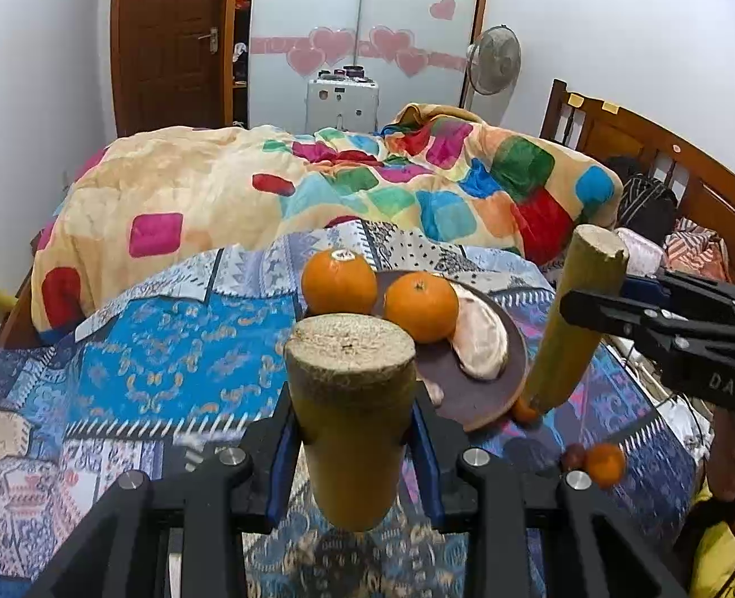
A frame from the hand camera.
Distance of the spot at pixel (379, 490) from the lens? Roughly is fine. Looking through the camera, the spot at pixel (379, 490) is about 11 cm away.
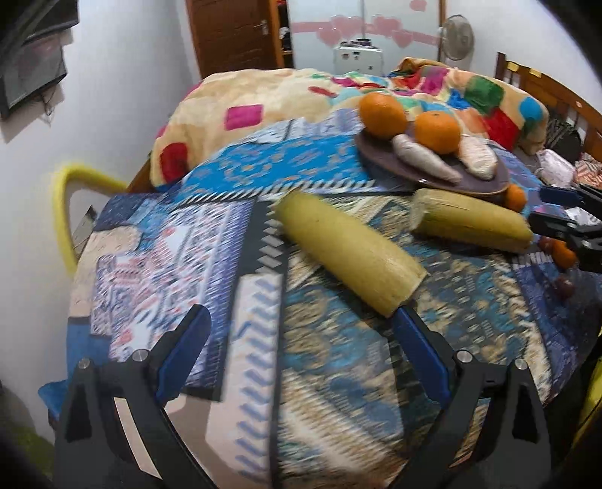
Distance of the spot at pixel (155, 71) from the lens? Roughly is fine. Looking through the camera, the spot at pixel (155, 71) is about 119 cm away.
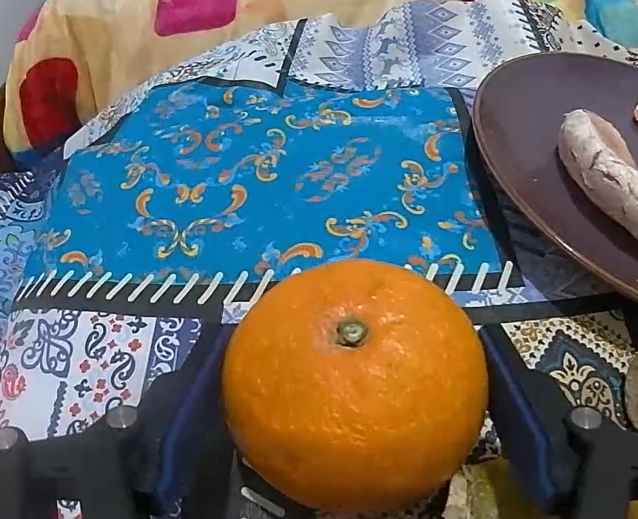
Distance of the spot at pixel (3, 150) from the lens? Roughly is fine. Looking through the camera, the spot at pixel (3, 150) is about 43 cm away.
